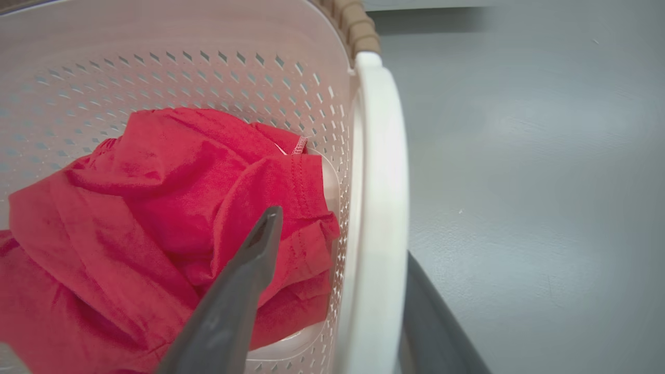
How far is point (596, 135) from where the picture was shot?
205mm

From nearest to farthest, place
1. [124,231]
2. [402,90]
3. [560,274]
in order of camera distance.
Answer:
[124,231] < [560,274] < [402,90]

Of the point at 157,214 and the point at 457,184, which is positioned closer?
the point at 157,214

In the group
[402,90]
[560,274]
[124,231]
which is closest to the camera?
[124,231]

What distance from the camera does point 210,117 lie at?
17.8cm

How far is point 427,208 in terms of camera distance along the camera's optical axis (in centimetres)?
21.3

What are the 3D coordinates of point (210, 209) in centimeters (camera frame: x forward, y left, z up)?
(16.0, 7.7, -0.1)

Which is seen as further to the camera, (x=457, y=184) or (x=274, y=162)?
(x=457, y=184)

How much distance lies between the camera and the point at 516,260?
0.635 ft

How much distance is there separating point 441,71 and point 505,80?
0.190 ft

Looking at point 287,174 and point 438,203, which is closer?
point 287,174

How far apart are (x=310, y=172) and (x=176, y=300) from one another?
0.104m

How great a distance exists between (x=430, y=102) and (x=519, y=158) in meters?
0.090

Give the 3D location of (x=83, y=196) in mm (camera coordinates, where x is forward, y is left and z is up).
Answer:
(139, 140, 6)

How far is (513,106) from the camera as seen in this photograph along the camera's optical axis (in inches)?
8.73

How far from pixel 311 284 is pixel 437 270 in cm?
10.6

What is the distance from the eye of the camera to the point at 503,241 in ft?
0.650

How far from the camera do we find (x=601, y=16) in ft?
0.710

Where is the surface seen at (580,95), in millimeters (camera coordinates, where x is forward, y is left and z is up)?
(215, -218, 99)

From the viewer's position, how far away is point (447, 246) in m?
0.204

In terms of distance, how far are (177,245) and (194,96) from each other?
0.112 metres

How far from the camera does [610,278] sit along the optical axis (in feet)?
0.590

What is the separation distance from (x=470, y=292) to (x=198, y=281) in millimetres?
193
